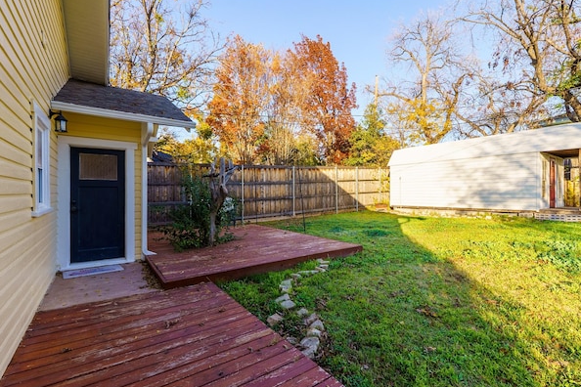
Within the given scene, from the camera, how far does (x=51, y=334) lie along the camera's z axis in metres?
2.38

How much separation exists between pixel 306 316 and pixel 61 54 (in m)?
5.09

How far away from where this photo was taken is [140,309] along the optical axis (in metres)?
2.88

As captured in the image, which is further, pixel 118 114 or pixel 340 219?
pixel 340 219

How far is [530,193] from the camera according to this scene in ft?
28.8

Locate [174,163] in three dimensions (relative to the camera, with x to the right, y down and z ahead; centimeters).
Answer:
(-317, -82, 802)

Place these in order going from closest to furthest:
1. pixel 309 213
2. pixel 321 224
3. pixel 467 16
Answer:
pixel 321 224 < pixel 309 213 < pixel 467 16

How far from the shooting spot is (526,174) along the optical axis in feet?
29.1

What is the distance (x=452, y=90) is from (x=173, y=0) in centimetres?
1452

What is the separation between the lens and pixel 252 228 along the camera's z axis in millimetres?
7644

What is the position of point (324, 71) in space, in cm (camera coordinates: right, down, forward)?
(204, -733, 1743)

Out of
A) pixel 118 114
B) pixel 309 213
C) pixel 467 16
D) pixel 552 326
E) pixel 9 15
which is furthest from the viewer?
pixel 467 16

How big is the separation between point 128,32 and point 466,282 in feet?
47.5

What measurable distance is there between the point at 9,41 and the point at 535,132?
11951mm

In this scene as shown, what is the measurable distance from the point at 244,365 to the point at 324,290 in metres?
1.73

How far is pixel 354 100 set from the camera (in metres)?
18.5

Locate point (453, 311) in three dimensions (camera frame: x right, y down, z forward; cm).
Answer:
(166, 120, 290)

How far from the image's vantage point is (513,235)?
6.46m

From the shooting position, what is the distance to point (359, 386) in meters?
1.88

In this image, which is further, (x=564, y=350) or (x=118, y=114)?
(x=118, y=114)

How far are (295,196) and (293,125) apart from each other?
5.79 metres

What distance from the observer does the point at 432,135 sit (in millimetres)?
15788

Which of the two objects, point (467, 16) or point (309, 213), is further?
point (467, 16)
